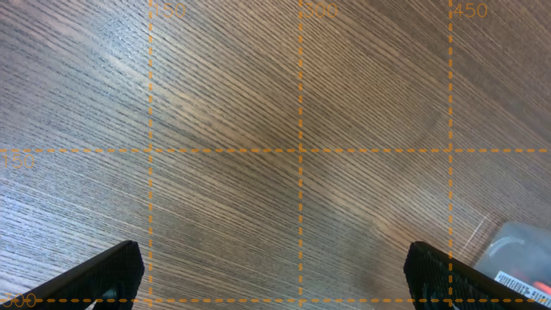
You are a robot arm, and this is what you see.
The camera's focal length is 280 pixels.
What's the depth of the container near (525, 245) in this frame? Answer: Its depth is about 24.5 centimeters.
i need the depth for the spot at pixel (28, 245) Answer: Approximately 15.1 centimeters.
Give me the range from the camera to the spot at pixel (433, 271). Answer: About 7.9 centimeters from the camera.
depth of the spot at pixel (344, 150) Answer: Its depth is about 18.7 centimeters.
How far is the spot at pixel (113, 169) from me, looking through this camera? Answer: That's 15.5 centimeters.
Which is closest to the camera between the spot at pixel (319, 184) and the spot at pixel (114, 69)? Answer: That would be the spot at pixel (114, 69).
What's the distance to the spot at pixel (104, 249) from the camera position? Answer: 16.0 centimeters or so.
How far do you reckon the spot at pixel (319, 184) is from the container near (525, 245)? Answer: Approximately 20.9 centimeters.
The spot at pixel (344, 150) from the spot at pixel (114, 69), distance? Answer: 14.4 centimeters
